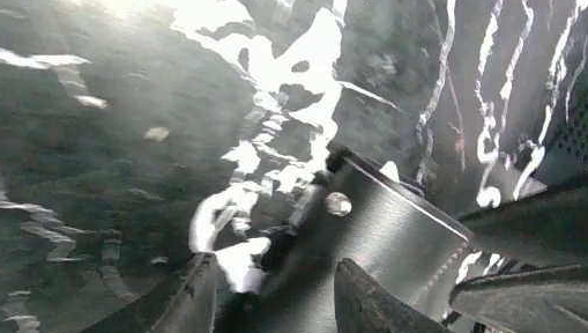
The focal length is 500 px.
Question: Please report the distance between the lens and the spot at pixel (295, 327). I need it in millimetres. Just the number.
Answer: 162

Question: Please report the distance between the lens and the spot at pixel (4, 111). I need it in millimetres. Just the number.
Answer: 91

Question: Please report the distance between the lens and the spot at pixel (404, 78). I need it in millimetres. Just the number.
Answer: 169

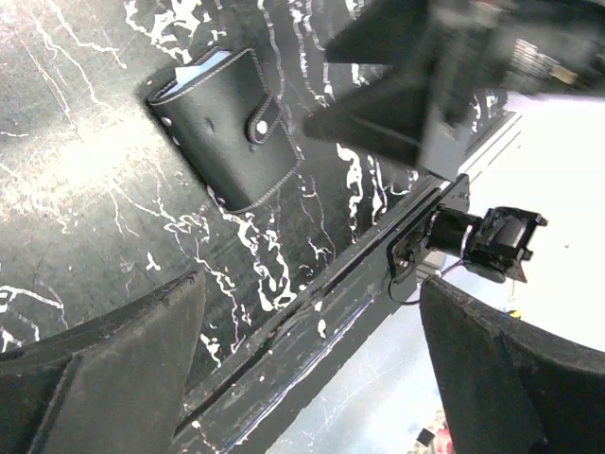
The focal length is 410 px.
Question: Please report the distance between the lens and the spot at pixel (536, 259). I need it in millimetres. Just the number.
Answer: 467

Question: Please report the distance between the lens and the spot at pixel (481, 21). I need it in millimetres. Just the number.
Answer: 179

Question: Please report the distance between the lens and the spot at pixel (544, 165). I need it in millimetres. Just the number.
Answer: 712

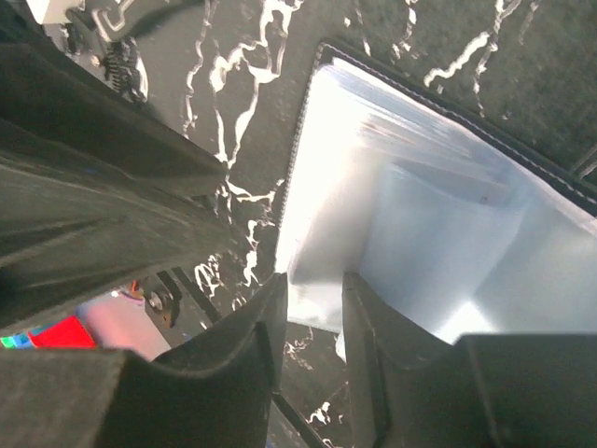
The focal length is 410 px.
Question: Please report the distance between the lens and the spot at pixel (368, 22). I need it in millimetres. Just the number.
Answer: 140

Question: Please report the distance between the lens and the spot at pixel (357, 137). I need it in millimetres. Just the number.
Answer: 137

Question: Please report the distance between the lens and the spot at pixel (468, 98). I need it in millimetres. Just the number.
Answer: 125

